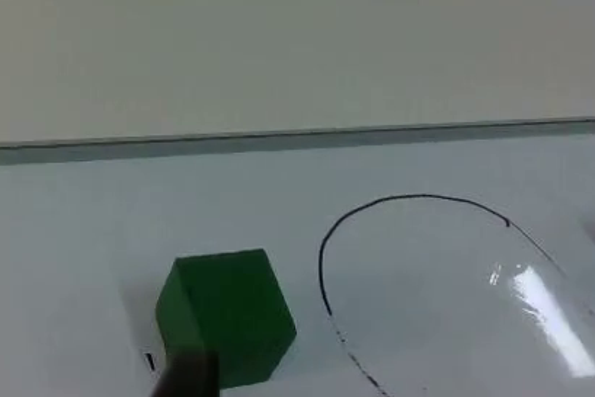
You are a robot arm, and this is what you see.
1. which one is more distant the green cube or the drawn circle
Answer in JSON.
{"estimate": "drawn circle"}
2. the green cube, width
Answer in cm. Answer in JSON.
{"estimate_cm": 6.7}
3. How far is the drawn circle at (410, 226) located from the green cube at (220, 304)? Answer in cm. Answer in JSON.
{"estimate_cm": 19.6}
